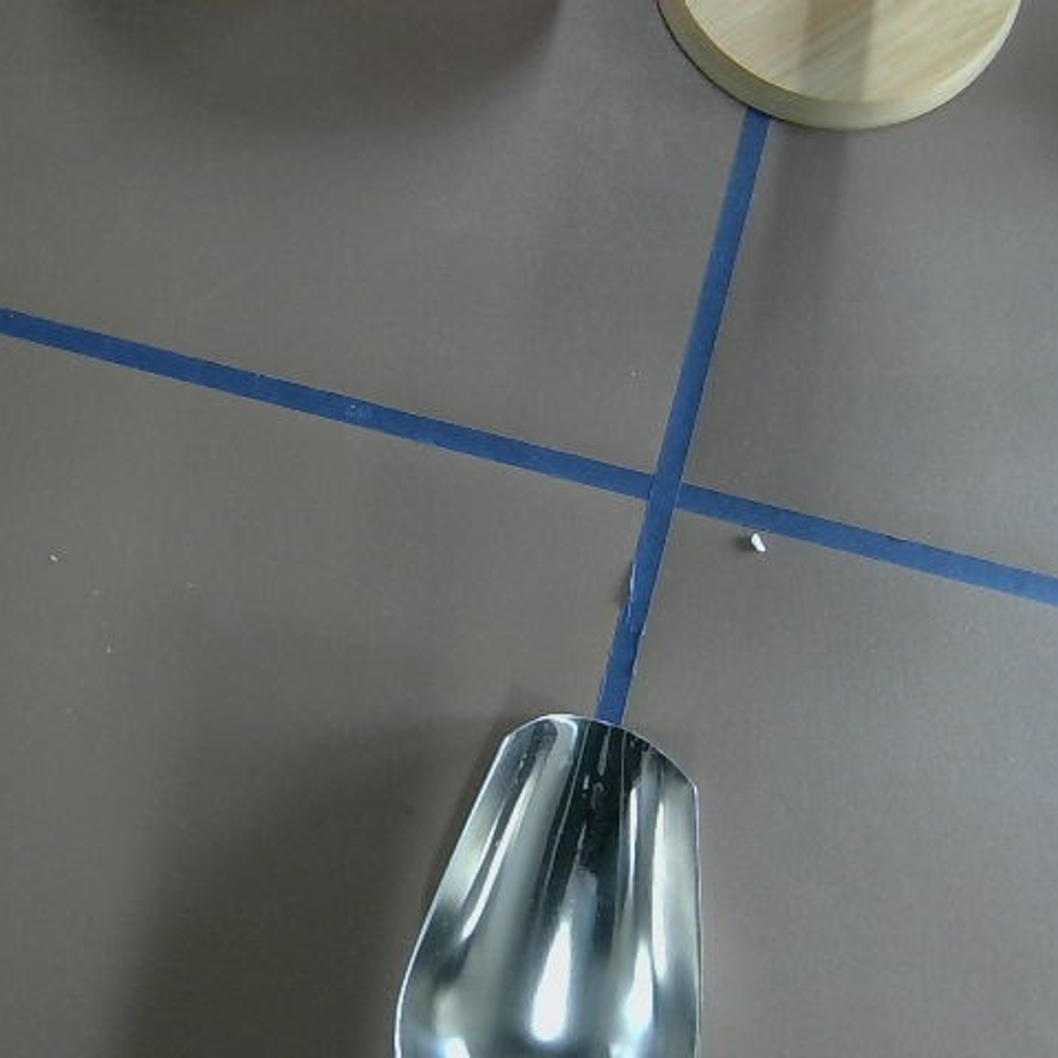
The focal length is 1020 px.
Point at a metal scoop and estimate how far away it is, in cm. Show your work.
Position in the image: (560, 935)
Opposite edges: (439, 887), (697, 887)
Size in the image = 697 - 439 = 258 px
True size ≈ 9.0 cm
Distance = focal length · true size / size in the image = 1020 · 9.0 / 258 = 35.6 cm
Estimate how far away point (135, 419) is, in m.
0.39
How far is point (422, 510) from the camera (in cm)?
38.4
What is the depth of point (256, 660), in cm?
37.6
